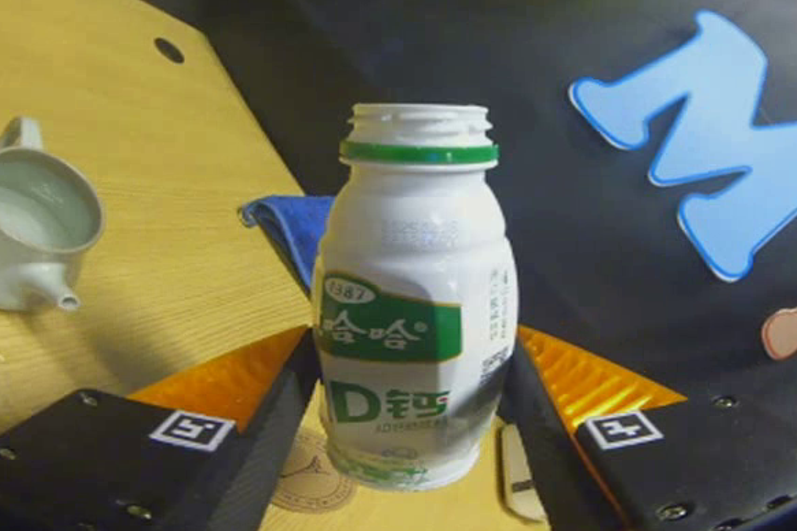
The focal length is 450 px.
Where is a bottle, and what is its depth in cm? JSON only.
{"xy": [412, 271], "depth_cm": 10.6}
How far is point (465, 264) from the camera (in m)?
0.109
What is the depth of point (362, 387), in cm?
11.7
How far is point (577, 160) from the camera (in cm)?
48.5
